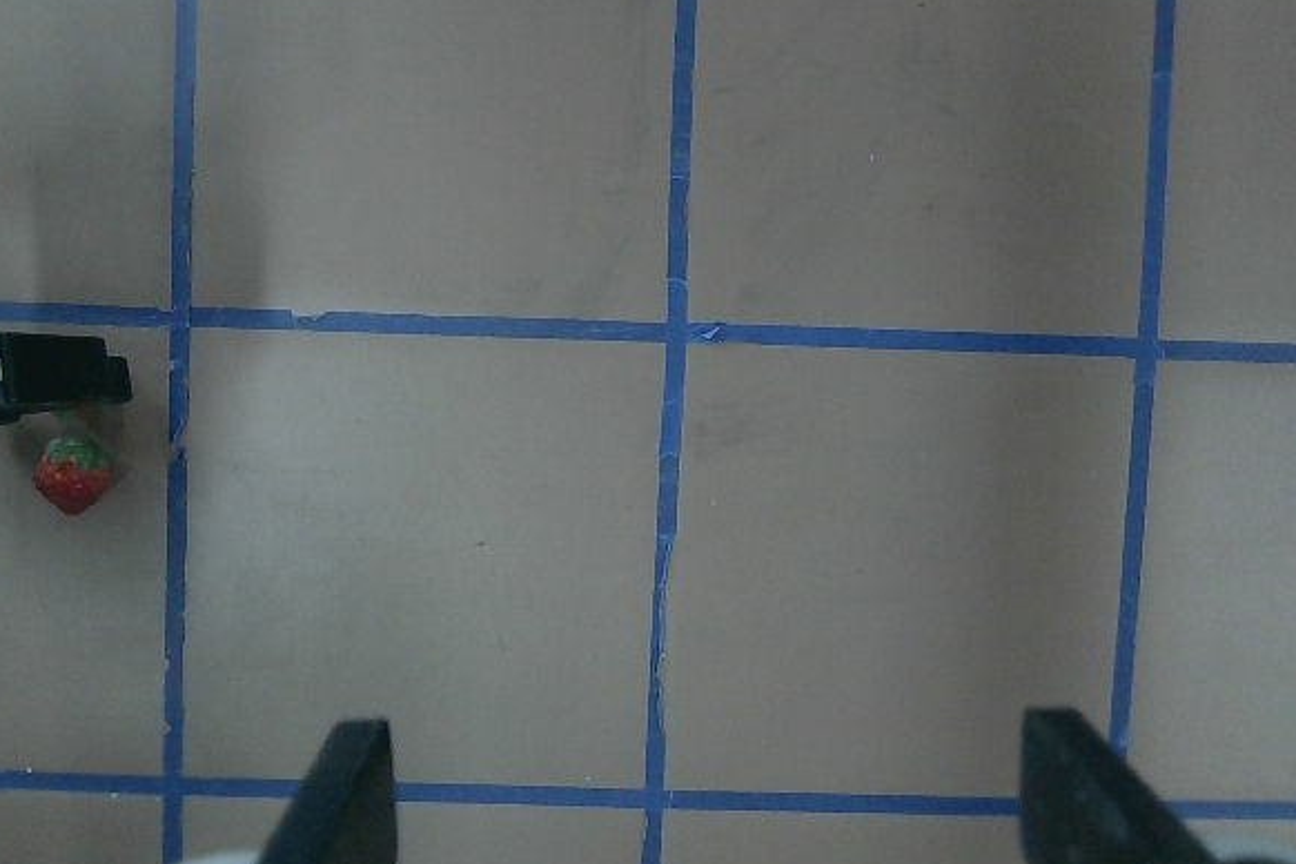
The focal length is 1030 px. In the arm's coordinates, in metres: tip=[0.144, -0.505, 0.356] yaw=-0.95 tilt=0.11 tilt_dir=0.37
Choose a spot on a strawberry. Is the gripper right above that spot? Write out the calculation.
Strawberry: at (72, 473)
Going straight down, the gripper lands at: (636, 486)
Offset right in the image: about -0.262 m
Offset up in the image: about 0.015 m
Image right, in the arm's axes = (cos(yaw), sin(yaw)) = (cos(-0.95), sin(-0.95)) = (0.582, -0.813)
Image up, in the arm's axes = (-sin(yaw), cos(yaw)) = (0.813, 0.582)
Move = offset right * image right + offset up * image up = -0.262 * (0.582, -0.813) + 0.015 * (0.813, 0.582) = (-0.140, 0.222) m
Target = tip + move = (0.144, -0.505) + (-0.140, 0.222) = (0.004, -0.283) m
Distance to move = sqrt((-0.140)^2 + 0.222^2) = 0.262 m
Lined up (within 0.02 m)? 0.262 >= 0.02, so no
